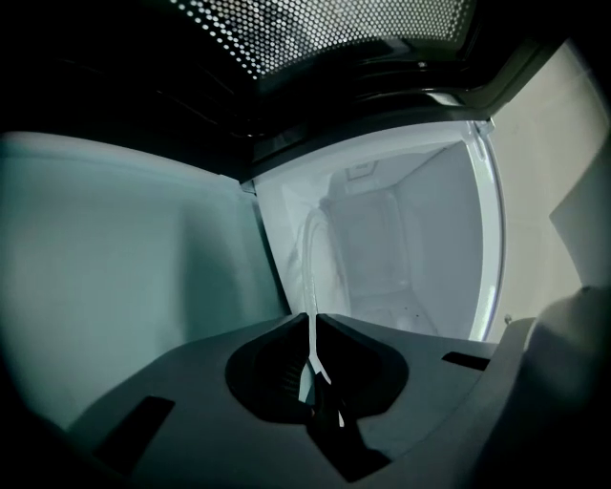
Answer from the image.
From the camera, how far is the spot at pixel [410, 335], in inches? around 2.2 inches
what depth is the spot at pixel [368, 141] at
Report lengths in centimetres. around 9.3 centimetres
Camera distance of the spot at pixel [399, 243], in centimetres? around 33.6 centimetres
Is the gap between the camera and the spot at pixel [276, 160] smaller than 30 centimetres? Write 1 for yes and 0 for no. 1
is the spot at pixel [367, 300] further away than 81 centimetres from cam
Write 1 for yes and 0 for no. 0
